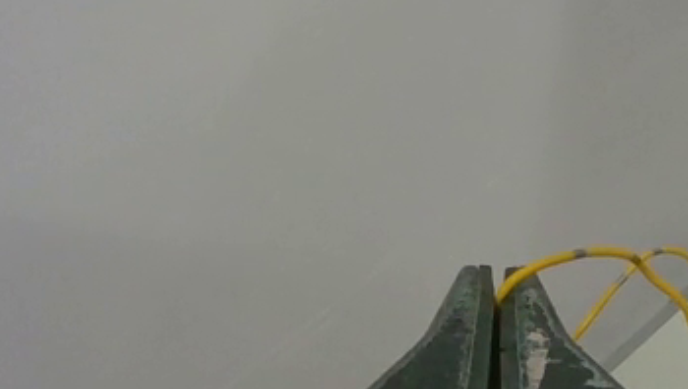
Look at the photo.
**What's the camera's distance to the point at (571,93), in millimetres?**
748 mm.

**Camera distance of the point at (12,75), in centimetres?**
58.6 cm.

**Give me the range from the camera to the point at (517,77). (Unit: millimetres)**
723 mm.

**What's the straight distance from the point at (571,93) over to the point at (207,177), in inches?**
12.9 in.

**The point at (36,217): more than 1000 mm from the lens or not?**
No.

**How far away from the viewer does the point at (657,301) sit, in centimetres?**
84.8 cm.

